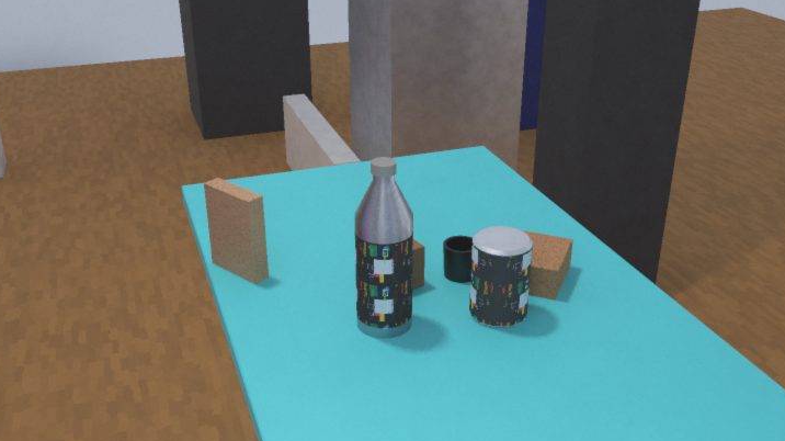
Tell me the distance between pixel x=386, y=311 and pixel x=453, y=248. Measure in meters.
approximately 0.20 metres
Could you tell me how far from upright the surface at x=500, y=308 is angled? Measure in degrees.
approximately 0°
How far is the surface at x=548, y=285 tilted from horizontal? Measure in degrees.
approximately 90°
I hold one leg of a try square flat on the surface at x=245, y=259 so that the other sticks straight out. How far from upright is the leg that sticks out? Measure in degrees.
approximately 90°
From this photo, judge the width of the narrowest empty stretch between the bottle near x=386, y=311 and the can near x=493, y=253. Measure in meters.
approximately 0.08 metres
